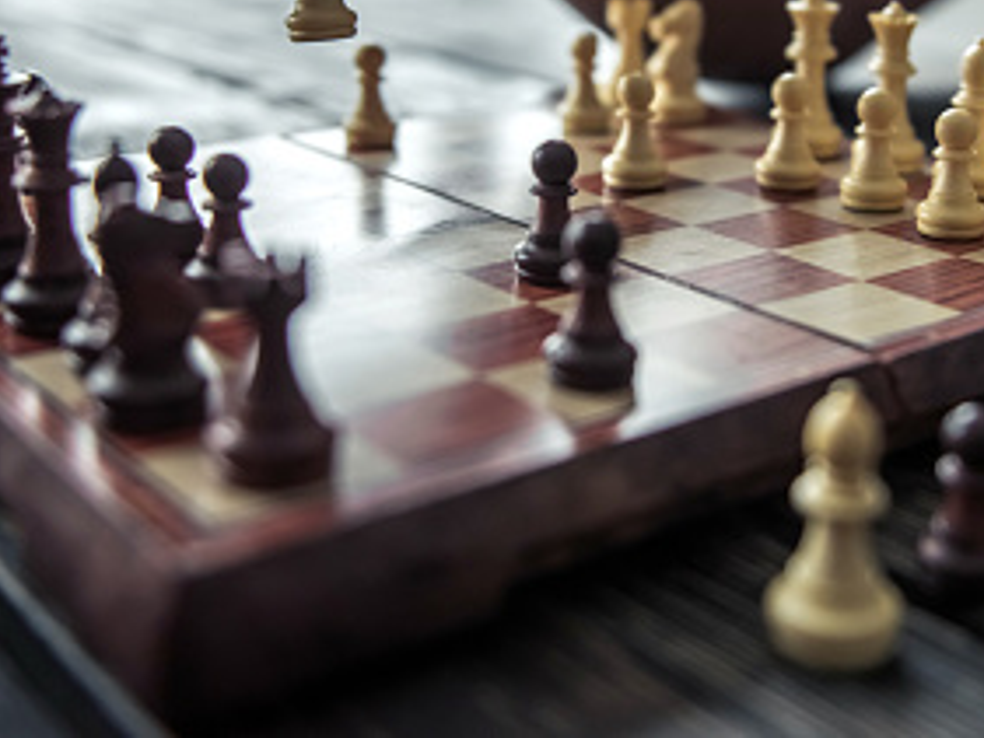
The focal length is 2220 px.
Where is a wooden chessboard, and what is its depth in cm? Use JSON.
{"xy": [477, 386], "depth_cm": 42.0}
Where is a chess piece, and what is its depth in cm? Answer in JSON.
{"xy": [838, 547], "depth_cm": 37.0}
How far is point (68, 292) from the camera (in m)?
0.44
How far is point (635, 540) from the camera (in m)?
0.40
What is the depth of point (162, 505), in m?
0.37
